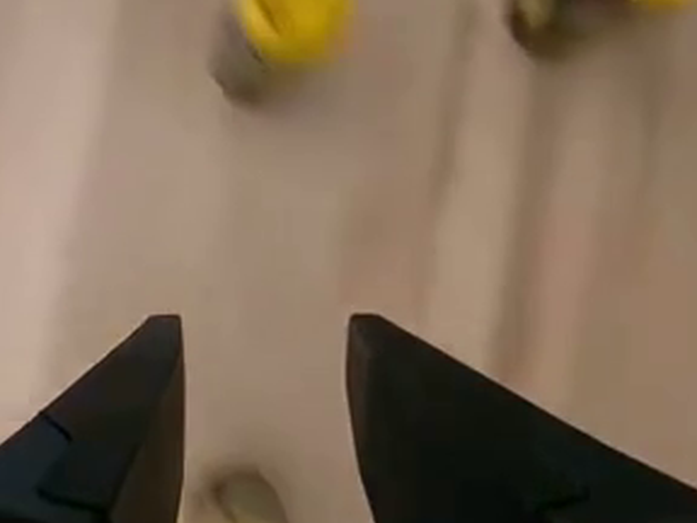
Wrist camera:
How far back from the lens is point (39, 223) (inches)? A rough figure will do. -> Depth: 15 in.
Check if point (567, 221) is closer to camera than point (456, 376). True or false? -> False.
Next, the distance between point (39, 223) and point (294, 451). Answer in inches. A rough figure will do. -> About 7 in.
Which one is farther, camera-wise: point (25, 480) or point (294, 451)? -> Point (294, 451) lies farther out.
